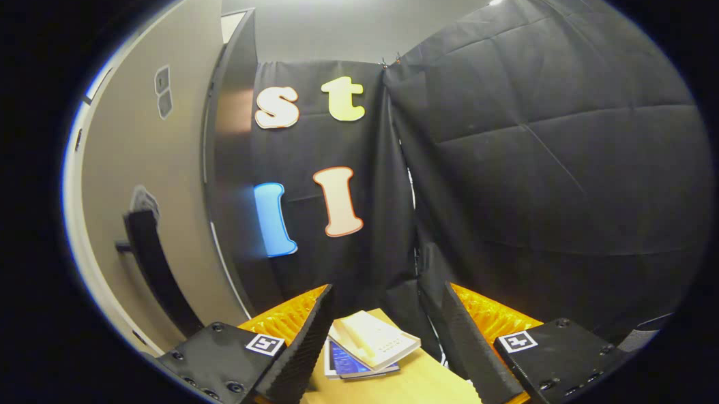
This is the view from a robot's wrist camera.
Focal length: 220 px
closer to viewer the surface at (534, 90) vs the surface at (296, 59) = The surface at (534, 90)
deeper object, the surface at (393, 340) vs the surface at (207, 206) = The surface at (393, 340)
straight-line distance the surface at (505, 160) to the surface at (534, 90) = 23.7 cm
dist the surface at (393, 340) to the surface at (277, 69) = 125.1 cm
